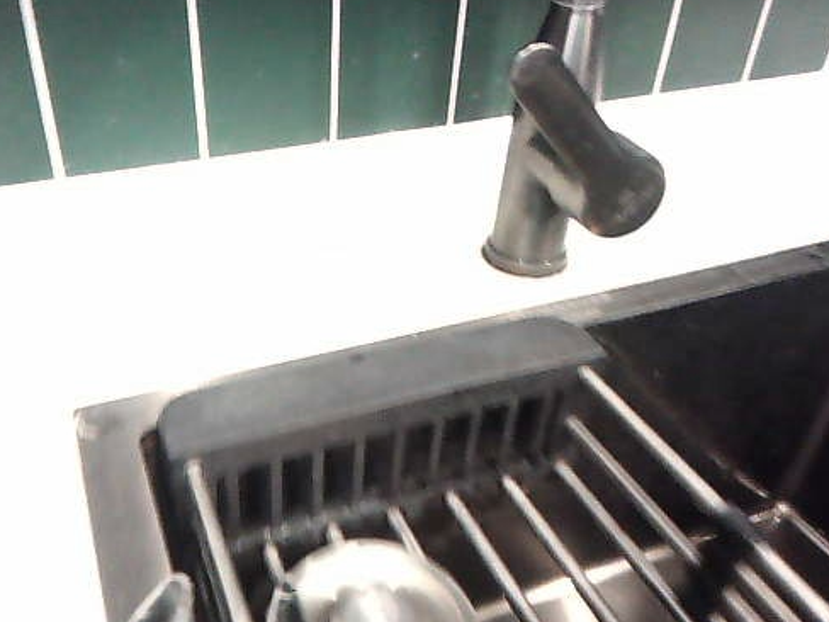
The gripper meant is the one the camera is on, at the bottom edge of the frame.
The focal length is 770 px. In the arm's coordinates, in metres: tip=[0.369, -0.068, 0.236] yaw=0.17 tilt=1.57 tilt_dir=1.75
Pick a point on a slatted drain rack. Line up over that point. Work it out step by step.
Slatted drain rack: at (563, 536)
Spot straight below the gripper: below the image
Offset right in the image ≈ 0.121 m
Offset up in the image ≈ 0.214 m
Image right, in the arm's axes = (cos(yaw), sin(yaw)) = (cos(0.17), sin(0.17)) = (0.986, 0.169)
Image up, in the arm's axes = (-sin(yaw), cos(yaw)) = (-0.169, 0.986)
Move = offset right · image right + offset up · image up = 0.121 · (0.986, 0.169) + 0.214 · (-0.169, 0.986) = (0.083, 0.231) m
Target = tip + move = (0.369, -0.068) + (0.083, 0.231) = (0.452, 0.163) m
Distance to move = √(0.083² + 0.231²) = 0.245 m
Lined up already (within 0.02 m)? 0.245 ≥ 0.02, so no
